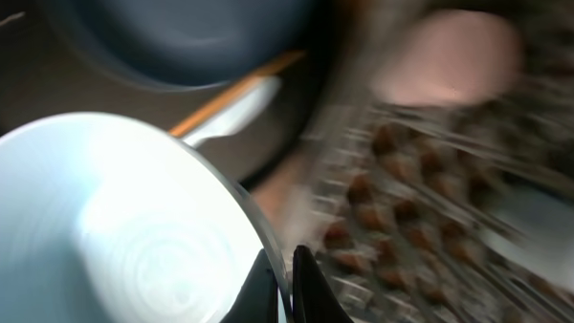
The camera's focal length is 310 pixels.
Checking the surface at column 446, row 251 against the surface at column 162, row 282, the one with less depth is the surface at column 162, row 282.
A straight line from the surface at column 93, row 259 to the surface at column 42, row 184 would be 1.5 inches long.
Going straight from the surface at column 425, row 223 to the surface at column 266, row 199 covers 6.5 inches.
